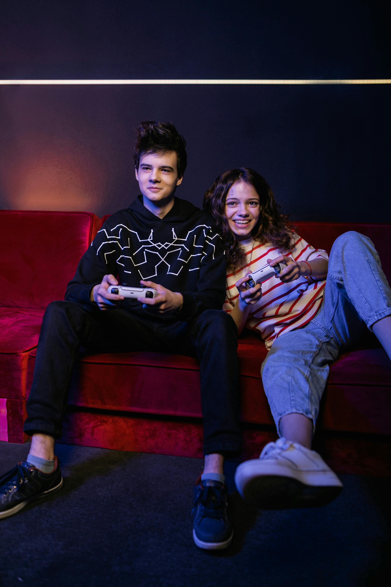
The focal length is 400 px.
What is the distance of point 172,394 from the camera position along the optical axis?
1.21 meters

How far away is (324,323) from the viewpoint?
1.29m

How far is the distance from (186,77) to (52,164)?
34.7 inches

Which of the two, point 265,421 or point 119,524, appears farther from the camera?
point 265,421

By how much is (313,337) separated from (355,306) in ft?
0.61

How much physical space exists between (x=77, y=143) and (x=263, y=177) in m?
1.13

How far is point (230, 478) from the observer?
3.92 feet

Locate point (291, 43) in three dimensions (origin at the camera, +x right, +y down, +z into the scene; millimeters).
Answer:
(481, -1256, 2012)

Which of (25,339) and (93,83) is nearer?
(25,339)

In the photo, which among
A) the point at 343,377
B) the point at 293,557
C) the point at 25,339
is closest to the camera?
the point at 293,557

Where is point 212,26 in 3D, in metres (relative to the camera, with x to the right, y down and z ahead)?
(0.09, -1.38, 2.07)

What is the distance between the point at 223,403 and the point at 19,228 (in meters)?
1.43

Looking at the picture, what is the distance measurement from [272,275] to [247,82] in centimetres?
129

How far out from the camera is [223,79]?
2078mm

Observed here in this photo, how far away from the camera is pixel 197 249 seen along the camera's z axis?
1.43 m

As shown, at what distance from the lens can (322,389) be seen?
3.53 ft

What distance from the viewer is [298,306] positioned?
1400 millimetres

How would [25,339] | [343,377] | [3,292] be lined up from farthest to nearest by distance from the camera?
[3,292]
[25,339]
[343,377]

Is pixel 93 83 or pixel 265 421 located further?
pixel 93 83

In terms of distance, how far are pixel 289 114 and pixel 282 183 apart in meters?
0.35

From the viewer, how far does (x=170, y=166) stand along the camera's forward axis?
58.2 inches

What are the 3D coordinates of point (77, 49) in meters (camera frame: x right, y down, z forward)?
(-0.65, -1.34, 2.20)

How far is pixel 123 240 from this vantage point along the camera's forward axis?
1458 mm
